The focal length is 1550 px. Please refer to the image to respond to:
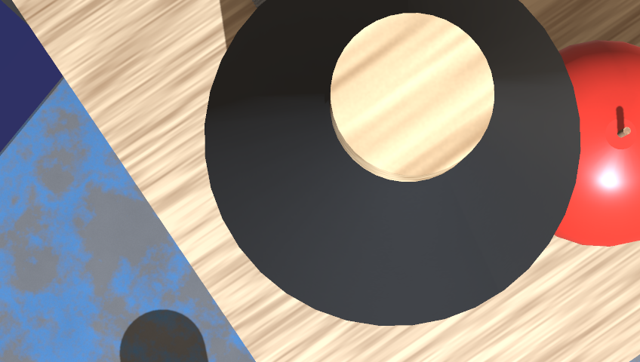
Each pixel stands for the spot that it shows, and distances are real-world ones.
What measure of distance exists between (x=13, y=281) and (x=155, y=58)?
0.46 meters

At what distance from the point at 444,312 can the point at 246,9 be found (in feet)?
0.88

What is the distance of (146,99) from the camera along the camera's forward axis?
1.953 feet

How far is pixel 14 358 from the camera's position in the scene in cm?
102.0

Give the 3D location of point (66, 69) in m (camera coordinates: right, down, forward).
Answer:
(-0.098, -0.043, 0.596)

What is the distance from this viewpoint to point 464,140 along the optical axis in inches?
11.09

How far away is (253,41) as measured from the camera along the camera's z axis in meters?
0.35

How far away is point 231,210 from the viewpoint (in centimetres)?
35.4

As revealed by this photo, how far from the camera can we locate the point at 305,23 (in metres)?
0.34

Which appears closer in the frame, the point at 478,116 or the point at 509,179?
the point at 478,116

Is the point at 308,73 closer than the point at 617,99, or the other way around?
the point at 308,73

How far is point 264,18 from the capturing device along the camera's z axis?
355mm

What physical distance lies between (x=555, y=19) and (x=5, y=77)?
1.25 meters

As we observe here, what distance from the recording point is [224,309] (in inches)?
23.21

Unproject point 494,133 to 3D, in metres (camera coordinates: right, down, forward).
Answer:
(0.035, -0.010, 0.313)

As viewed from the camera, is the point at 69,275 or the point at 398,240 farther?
the point at 69,275

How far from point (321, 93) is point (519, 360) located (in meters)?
0.30
